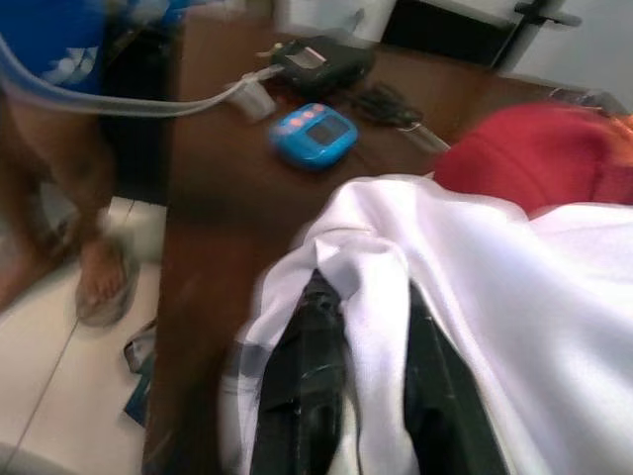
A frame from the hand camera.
Farther one, the point at <506, 333> or the point at <451, 212>?
=> the point at <451, 212>
I need the actual distance from the point at <506, 333> to the point at <315, 341>, not the on-screen one. A rough figure will do.
=> 0.04 metres
how far is it the point at <556, 378> to the point at <622, 235>
A rough figure will do.
=> 0.04 metres
Distance between the point at <451, 212> and the point at <421, 281> please
A rough figure will do.
=> 0.02 metres
Has the point at <516, 334> got more than 0.03 metres of space between it and the camera?
=> yes
